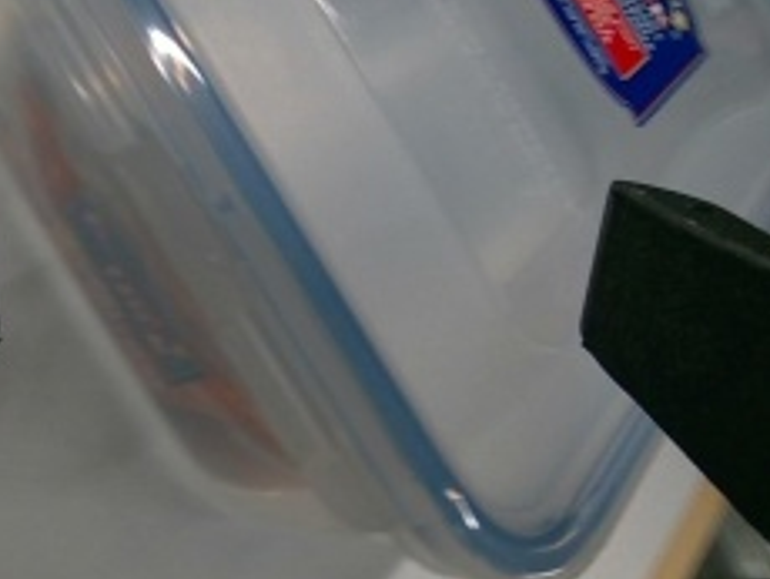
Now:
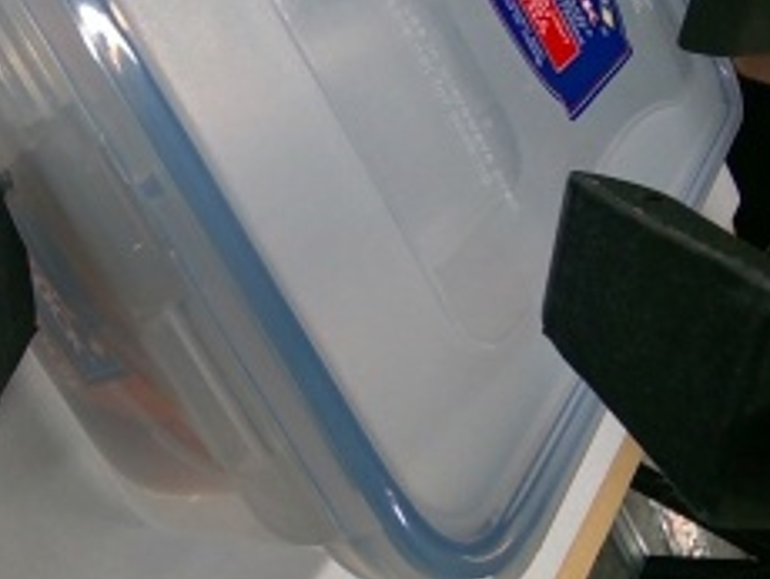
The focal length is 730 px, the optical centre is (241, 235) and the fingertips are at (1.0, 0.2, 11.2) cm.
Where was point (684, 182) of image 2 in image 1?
[765, 186]
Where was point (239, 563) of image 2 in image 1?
[317, 557]
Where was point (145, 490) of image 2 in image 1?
[226, 486]
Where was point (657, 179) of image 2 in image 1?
[735, 183]
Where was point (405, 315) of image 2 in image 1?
[468, 319]
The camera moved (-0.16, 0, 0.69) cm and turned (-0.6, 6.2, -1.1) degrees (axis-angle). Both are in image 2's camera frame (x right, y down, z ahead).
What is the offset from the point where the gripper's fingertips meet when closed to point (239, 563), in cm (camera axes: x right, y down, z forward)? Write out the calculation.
Match in image 1: (317, 557)
Lens distortion: small
With the camera's turn undone = (317, 557) rotated by (0.6, -6.2, 1.1) degrees = (232, 547)
Parallax in y = 547 - 563 = -16 px
Pixels from centre = 547 - 235 = 312 px
Depth = (focal length · move down - pixels from centre · move ahead) / parallax = (730 · 0 - 312 · 0.69) / (-16) = (0 - 215.28) / (-16) = -215.28 / (-16) = 13.5 cm
Right of the camera = (x - centre x) · depth / focal length = (239 - 241) · 13.5 / 730 = 0.0 cm
Down from the camera = (y - centre y) · depth / focal length = (563 - 235) · 13.5 / 730 = 6.1 cm
Offset = (right, down, depth) - fingertips = (0.0, 6.1, 13.5) - (1.0, 0.2, 11.2) = (-1.0, 5.9, 2.3) cm
Between the fingers? no
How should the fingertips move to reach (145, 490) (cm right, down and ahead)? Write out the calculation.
Match in image 1: (226, 486)
Lens distortion: small
With the camera's turn undone = (226, 486) rotated by (0.6, -6.2, 1.1) degrees = (142, 478)
Parallax in y = 478 - 490 = -12 px
Pixels from centre = 478 - 235 = 243 px
Depth = (focal length · move down - pixels from centre · move ahead) / parallax = (730 · 0 - 243 · 0.69) / (-12) = (0 - 167.67) / (-12) = -167.67 / (-12) = 14.0 cm
Right of the camera = (x - centre x) · depth / focal length = (145 - 241) · 14.0 / 730 = -1.8 cm
Down from the camera = (y - centre y) · depth / focal length = (490 - 235) · 14.0 / 730 = 4.9 cm
Offset = (right, down, depth) - fingertips = (-1.8, 4.9, 14.0) - (1.0, 0.2, 11.2) = (-2.8, 4.7, 2.8) cm
Between the fingers? no
